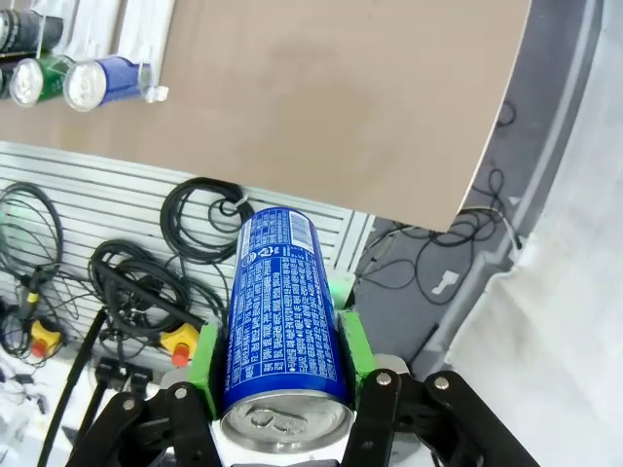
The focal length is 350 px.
Along the camera's viewing axis, point (550, 386) is 1.093 m out.
Point (457, 188) sits deeper in the scene than point (276, 28), by 0.122 m.
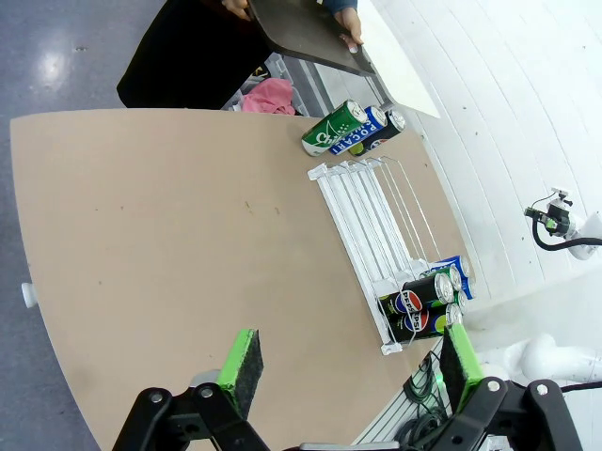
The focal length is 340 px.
Along the camera's viewing axis, point (213, 334) is 0.401 m out.
Point (558, 220) sits deeper in the scene than point (209, 292), by 0.400 m.
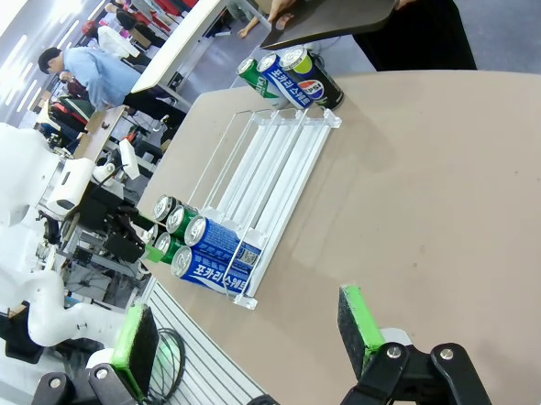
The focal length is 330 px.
Along the camera's viewing axis, point (12, 254) is 2.203 m out.
Point (530, 62) sits deeper in the scene than point (408, 243), by 0.760 m.
